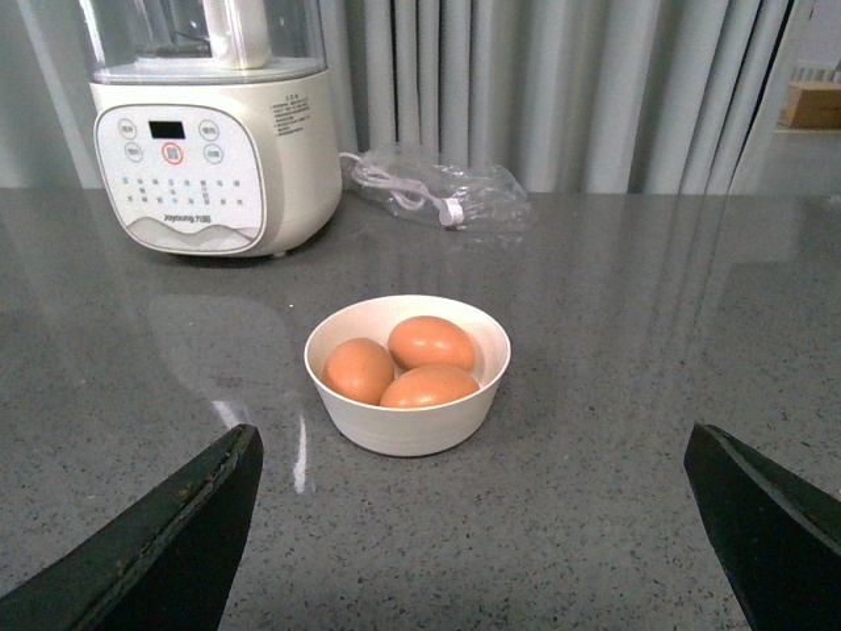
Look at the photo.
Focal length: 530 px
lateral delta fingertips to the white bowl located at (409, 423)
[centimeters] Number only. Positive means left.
+1.5
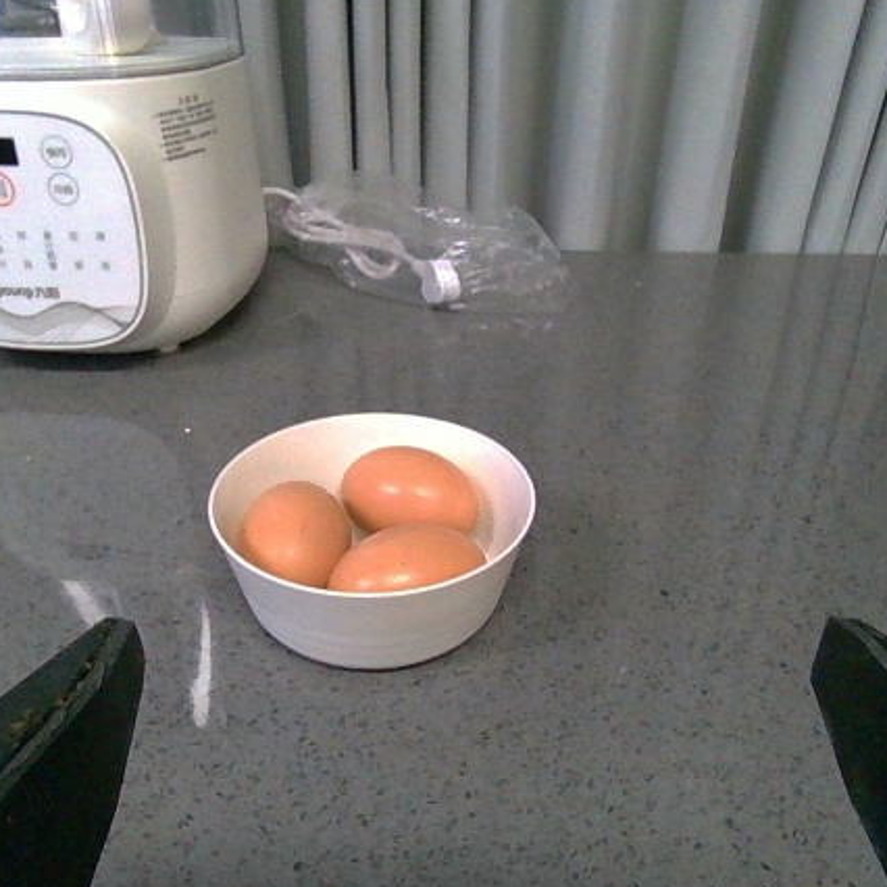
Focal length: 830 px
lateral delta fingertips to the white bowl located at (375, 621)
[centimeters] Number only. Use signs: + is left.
+1.5
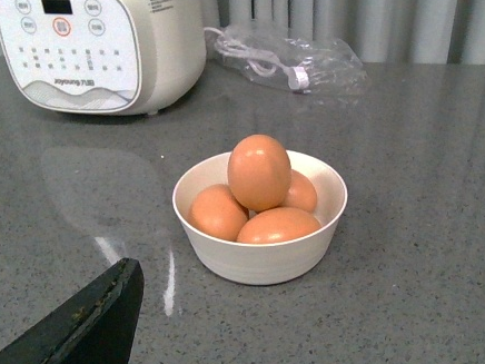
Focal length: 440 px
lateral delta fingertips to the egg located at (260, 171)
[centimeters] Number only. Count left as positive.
+2.0
